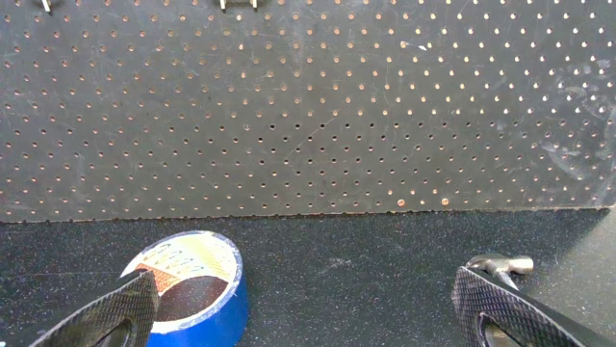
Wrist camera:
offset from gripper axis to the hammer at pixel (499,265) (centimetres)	17 right / 13 down
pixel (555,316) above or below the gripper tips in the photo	below
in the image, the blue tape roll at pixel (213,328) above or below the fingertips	below
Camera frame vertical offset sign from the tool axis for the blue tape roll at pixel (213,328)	down
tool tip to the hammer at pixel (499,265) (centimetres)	26
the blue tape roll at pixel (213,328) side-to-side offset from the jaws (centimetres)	6 left
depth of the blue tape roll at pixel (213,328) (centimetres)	21
